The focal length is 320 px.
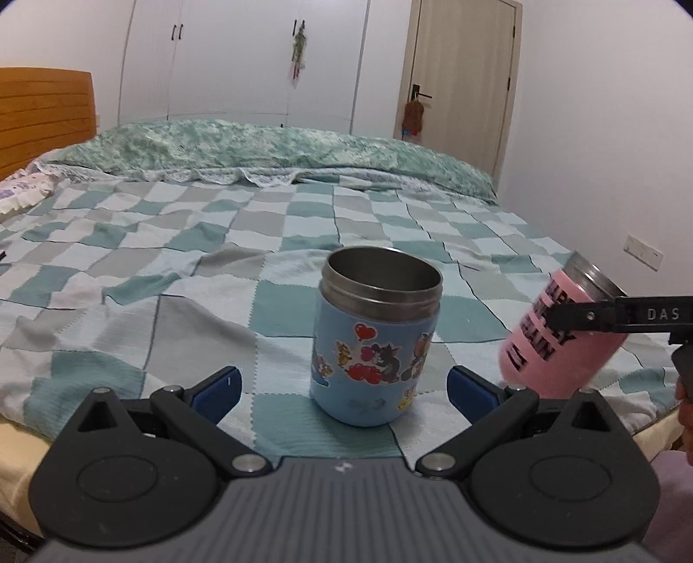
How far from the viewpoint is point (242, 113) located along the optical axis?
187.3cm

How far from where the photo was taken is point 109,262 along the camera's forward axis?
0.400 m

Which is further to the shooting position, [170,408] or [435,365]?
[435,365]

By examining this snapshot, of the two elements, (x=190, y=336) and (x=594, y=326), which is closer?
(x=594, y=326)

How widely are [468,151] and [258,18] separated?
181.8cm

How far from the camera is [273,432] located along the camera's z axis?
0.205m

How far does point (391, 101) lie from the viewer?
1.955m

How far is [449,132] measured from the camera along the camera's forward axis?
2.098 m

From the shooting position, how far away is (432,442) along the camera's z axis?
0.213 m

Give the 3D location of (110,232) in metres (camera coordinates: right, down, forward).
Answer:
(-0.447, -0.108, 0.490)

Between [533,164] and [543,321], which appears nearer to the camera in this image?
[543,321]

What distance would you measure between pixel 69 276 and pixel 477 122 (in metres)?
2.550

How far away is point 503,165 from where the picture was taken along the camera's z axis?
2.262 meters

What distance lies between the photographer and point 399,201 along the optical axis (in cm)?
89.1

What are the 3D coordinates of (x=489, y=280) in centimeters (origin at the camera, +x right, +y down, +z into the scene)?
(23.8, -1.4, 49.9)

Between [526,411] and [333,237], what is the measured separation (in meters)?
0.496

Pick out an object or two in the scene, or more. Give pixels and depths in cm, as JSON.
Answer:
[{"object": "checked bedspread", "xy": [173, 269], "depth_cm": 39.8}, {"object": "blue cartoon cup", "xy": [377, 338], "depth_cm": 18.5}, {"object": "pink cup", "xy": [559, 338], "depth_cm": 17.9}]

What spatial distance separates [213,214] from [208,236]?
125mm
